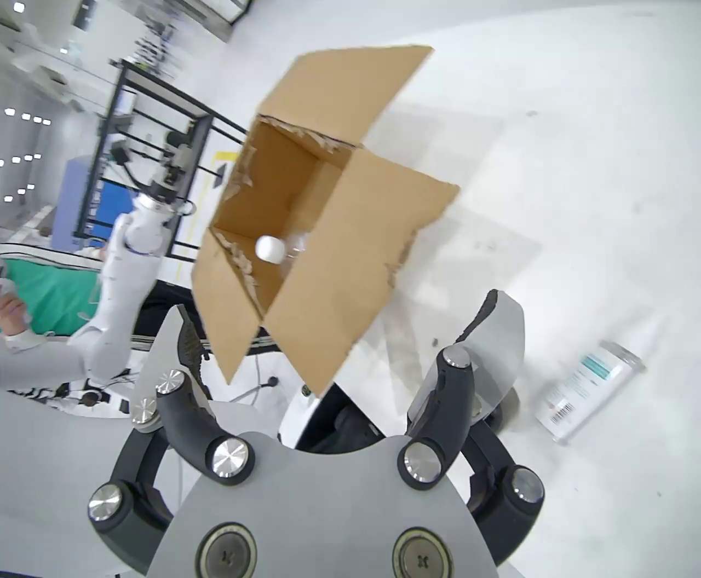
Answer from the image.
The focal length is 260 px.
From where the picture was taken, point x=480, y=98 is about 34.5 cm away.
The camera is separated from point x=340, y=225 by 27.2 cm.
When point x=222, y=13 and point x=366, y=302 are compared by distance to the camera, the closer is point x=366, y=302.
